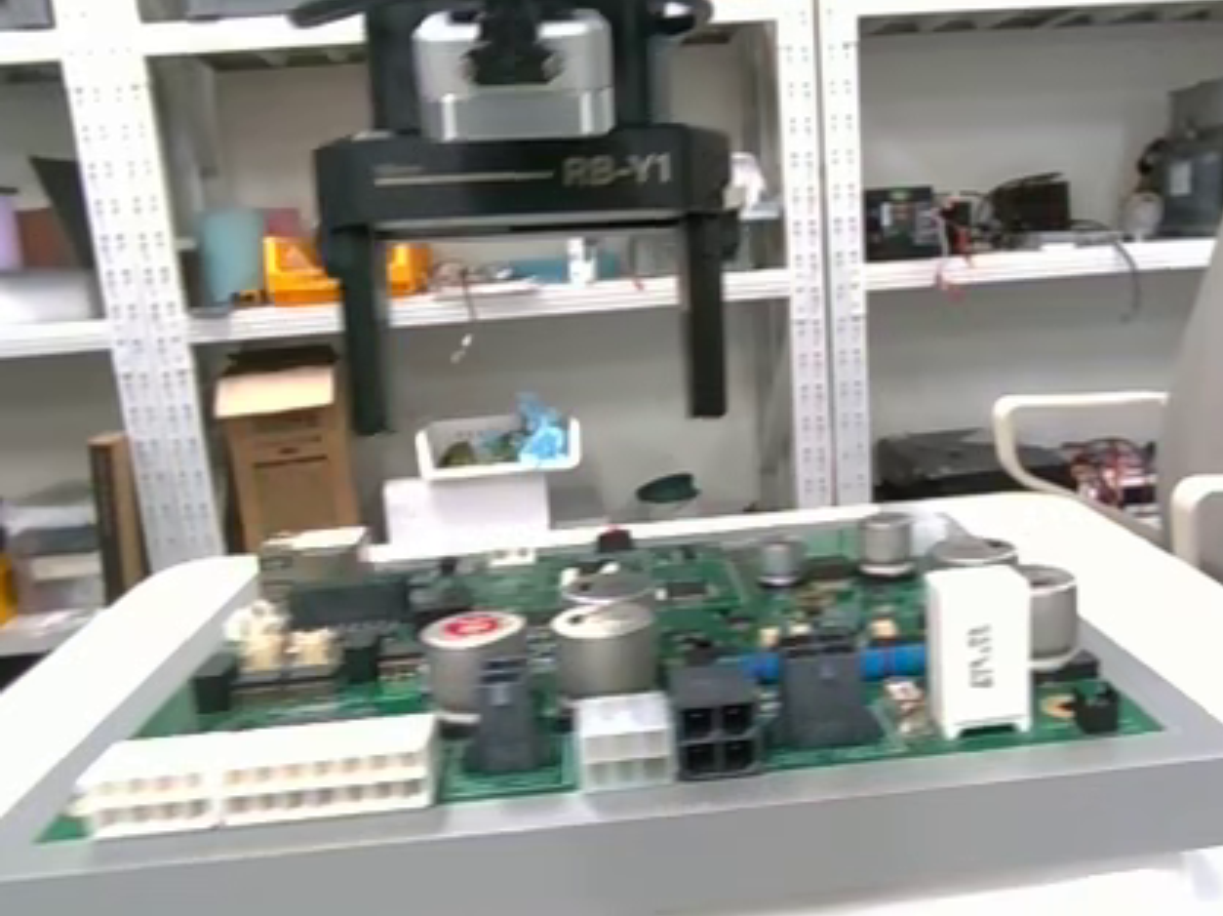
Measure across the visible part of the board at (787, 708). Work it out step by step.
True span ≈ 18.2 cm
Endpoints: (92, 765), (1165, 678)
Apparent span = √((1165 - 92)² + (765 - 678)²) = 1077 px
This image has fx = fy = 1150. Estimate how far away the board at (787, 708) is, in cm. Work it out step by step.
Depth = focal length · true span / apparent span = 1150 · 18.2 / 1077 = 19.4 cm
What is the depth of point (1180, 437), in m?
1.419
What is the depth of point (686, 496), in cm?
274.4
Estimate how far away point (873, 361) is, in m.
2.666
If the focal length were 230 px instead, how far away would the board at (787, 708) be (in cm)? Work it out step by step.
Depth = focal length · true span / apparent span = 230 · 18.2 / 1077 = 3.9 cm
